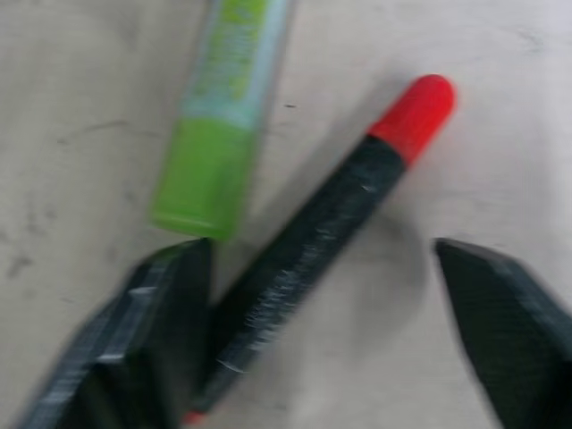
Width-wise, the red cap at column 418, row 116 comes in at 15 millimetres.
